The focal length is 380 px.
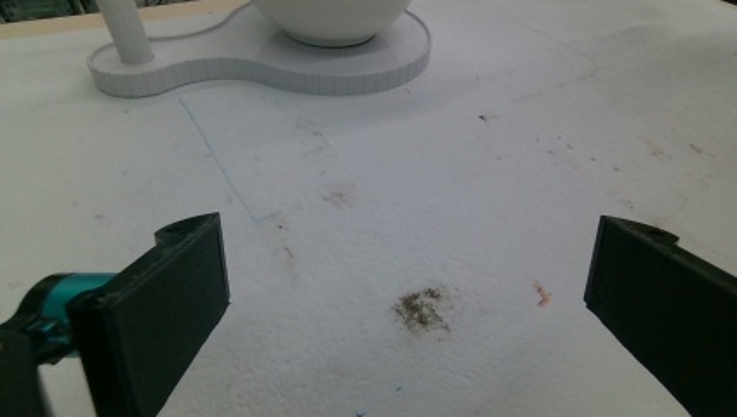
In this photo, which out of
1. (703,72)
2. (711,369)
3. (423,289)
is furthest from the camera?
(703,72)

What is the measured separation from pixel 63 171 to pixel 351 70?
18.3 cm

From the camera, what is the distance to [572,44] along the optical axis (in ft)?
1.24

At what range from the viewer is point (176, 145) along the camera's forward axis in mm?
218

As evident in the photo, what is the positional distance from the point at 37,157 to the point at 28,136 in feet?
0.08

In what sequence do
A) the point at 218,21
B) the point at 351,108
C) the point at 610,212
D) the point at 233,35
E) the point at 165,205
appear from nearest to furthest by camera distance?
the point at 165,205 → the point at 610,212 → the point at 351,108 → the point at 233,35 → the point at 218,21

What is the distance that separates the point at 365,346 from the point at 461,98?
20.6cm

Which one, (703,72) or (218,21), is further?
(703,72)

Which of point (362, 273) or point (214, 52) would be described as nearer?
point (362, 273)

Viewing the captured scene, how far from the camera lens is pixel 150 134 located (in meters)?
0.22

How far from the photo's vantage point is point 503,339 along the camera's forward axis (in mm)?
151

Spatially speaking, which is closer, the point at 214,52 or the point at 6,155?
the point at 6,155

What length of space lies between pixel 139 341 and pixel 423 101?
0.25 meters

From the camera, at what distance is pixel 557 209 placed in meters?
0.21

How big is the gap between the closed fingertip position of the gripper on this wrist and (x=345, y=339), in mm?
57

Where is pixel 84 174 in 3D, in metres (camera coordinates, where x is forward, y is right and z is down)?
(0.196, -0.149, -0.018)

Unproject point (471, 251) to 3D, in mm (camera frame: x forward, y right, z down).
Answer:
(181, 50, 20)

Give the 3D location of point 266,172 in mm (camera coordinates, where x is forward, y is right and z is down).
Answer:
(208, -56, -20)

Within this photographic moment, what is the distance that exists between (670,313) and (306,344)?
0.11 meters

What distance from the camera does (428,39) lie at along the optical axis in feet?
1.05

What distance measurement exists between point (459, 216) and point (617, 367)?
0.301 ft

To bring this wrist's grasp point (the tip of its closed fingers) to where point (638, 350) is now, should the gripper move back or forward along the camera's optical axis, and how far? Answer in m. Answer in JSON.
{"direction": "back", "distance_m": 0.035}

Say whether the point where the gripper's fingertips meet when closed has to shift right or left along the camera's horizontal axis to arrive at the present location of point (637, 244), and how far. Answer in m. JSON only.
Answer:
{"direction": "right", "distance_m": 0.046}

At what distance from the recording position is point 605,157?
245 mm

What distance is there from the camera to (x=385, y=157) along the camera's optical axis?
0.739 feet

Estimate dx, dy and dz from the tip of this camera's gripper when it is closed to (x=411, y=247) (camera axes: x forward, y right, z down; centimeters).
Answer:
(6.6, 1.1, 1.1)

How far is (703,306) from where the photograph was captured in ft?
0.21
